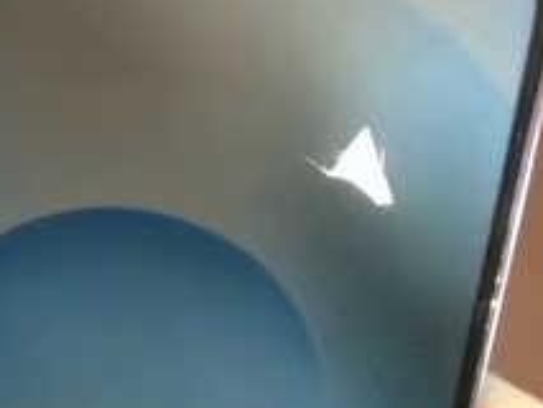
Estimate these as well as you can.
Depth estimate for the spot at pixel (93, 332), please. I need it in m.
Answer:
0.076
What distance separates the spot at pixel (248, 103) from the camera in m?
Answer:
0.074
Give the depth of the spot at pixel (383, 189) relative to the camera. I need it in m.
Answer:
0.077
camera to the spot at pixel (266, 169) distance pls
I need it in m.
Answer:
0.075
How far does the camera sit from the spot at pixel (330, 44) in m?
Answer:
0.074
